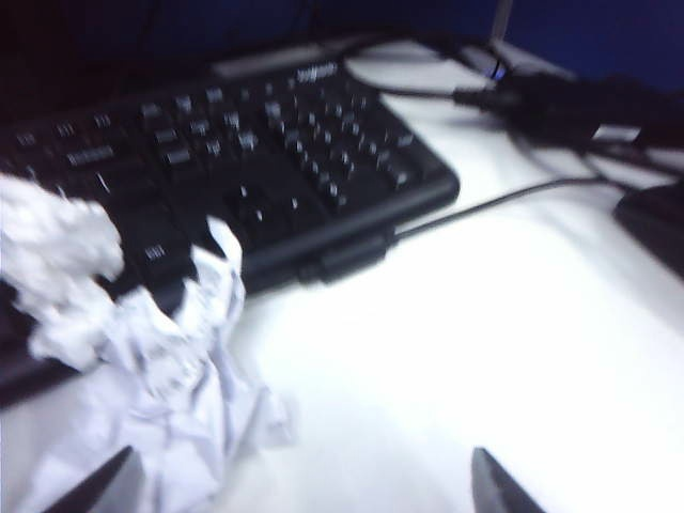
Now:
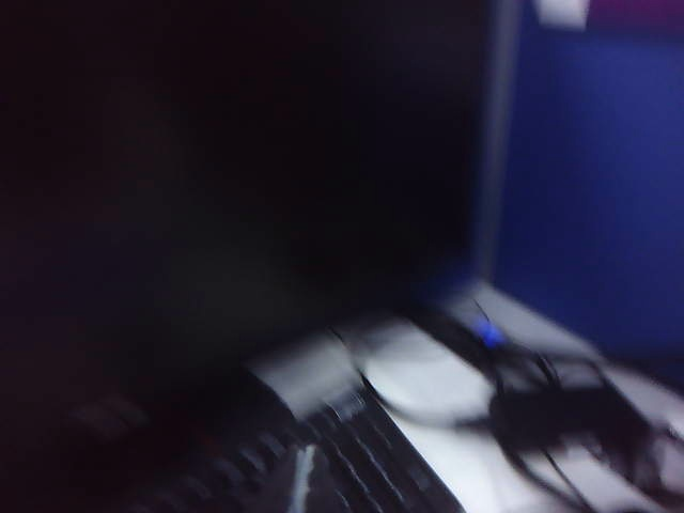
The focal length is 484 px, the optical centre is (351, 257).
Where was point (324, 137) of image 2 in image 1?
out of view
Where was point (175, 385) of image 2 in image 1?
out of view
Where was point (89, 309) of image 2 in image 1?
out of view
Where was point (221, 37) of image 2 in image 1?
out of view
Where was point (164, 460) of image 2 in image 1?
[54, 87]
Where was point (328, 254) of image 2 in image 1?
out of view
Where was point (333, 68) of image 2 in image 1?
out of view
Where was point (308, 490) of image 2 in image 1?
on the gripper
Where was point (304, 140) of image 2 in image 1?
out of view
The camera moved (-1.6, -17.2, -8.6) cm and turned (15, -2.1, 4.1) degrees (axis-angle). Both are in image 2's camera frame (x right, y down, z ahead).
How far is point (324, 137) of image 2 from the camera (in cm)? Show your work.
In image 1: out of view, so can't triangulate
Depth by eye ≈ 30.0 cm
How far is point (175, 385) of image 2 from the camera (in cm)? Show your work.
In image 1: out of view, so can't triangulate
Depth by eye ≈ 31.7 cm
